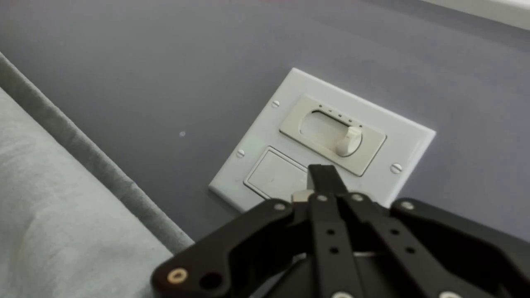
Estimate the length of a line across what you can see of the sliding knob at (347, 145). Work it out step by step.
True size ~ 2.2 cm
Edge pixels: (339, 156), (359, 129)
Size in the image = sqrt((359 - 339)**2 + (156 - 129)**2) = 34 px
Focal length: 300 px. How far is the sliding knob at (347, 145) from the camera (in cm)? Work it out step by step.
Distance = focal length * true size / size in the image = 300 * 2.2 / 34 = 19.4 cm
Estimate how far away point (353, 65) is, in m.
0.23
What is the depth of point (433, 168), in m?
0.19
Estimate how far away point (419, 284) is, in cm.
7.3
